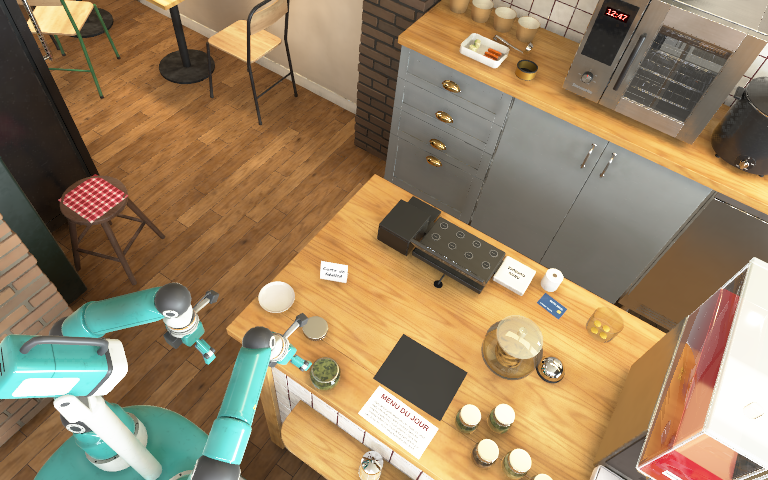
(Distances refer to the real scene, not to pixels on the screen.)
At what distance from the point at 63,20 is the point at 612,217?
3555 mm

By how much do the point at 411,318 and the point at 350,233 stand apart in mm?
373

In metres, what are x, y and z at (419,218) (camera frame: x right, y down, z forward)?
(0.118, -0.071, 1.798)

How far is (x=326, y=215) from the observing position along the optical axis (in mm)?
3335

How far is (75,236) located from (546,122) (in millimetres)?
2383

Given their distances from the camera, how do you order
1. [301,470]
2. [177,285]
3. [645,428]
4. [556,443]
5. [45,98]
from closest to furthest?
[177,285], [645,428], [556,443], [301,470], [45,98]

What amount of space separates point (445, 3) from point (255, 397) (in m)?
2.32

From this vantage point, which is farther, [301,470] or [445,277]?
[301,470]

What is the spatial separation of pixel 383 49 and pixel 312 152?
3.017ft

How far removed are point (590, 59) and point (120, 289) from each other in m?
2.57

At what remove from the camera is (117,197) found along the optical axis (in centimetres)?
268.0

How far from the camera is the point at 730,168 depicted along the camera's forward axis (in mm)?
2217

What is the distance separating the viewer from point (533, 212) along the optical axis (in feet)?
9.33

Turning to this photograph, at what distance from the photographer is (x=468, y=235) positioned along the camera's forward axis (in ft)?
6.05

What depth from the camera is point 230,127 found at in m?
3.72

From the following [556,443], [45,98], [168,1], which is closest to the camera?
[556,443]

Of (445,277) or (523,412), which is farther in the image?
(445,277)

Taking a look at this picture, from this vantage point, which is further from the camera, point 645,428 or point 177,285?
point 645,428

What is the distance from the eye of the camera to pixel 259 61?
4126 mm

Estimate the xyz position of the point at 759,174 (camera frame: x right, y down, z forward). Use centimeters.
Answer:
(151.5, -26.4, 218.5)

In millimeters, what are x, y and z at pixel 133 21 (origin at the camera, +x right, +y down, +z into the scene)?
(-2003, -1747, 4331)

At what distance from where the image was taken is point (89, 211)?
2617mm

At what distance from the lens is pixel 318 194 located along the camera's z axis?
3430mm
